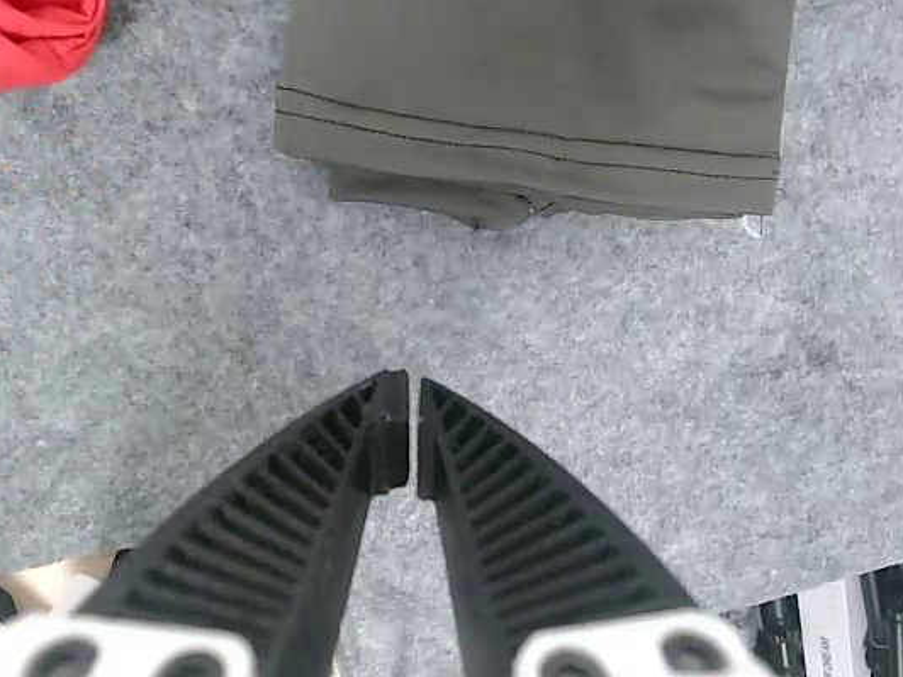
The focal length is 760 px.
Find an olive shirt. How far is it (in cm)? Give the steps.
Location: (564, 33)
Edge pixels: (284, 45), (788, 45)
Span in the image = 788 - 284 = 504 px
Actual span ≈ 15.1 cm
Distance from the camera = focal length × actual span / span in the image = 760 × 15.1 / 504 = 22.8 cm
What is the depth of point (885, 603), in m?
1.039
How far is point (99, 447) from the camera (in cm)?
25.8
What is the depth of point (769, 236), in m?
0.285
